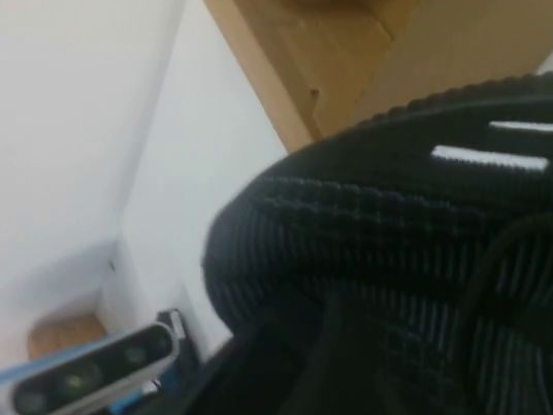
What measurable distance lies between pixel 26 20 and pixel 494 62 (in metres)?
0.507

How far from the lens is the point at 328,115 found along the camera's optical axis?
35.7 centimetres

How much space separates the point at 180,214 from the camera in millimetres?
895

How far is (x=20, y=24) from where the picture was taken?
0.645 m

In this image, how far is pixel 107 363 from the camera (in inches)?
10.65

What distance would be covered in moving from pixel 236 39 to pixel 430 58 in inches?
5.96

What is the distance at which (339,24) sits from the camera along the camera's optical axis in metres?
0.415

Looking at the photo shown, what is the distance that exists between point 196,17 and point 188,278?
372 mm

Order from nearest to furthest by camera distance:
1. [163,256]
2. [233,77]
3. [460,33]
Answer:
[460,33] → [233,77] → [163,256]

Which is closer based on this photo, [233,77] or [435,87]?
[435,87]

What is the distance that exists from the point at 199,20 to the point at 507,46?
0.496 meters

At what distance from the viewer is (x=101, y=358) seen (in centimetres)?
27.1

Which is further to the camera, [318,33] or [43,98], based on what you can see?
[43,98]

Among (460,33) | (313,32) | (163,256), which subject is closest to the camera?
(460,33)

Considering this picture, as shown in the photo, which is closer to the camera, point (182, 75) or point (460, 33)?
point (460, 33)

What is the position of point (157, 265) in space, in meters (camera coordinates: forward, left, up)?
(1.019, 0.196, -0.096)

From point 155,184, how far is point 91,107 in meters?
0.186

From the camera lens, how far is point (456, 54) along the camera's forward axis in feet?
0.960

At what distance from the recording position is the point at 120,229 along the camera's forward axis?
1.137 meters

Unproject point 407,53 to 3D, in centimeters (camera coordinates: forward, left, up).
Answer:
(27.6, -5.7, 6.8)

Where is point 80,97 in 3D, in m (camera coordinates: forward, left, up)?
(0.782, 0.245, 0.138)

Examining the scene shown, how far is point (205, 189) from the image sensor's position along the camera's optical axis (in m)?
0.809
